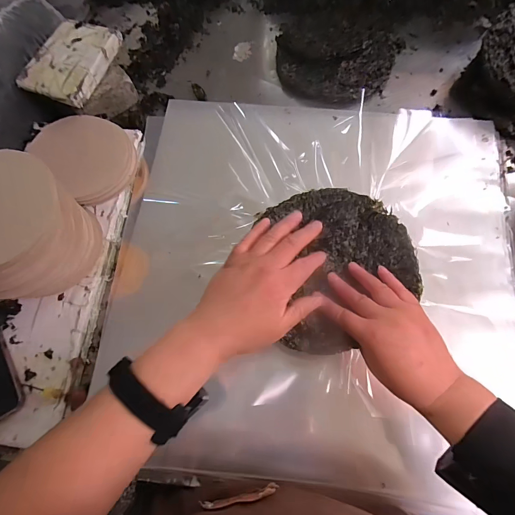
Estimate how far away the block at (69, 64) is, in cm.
50.3
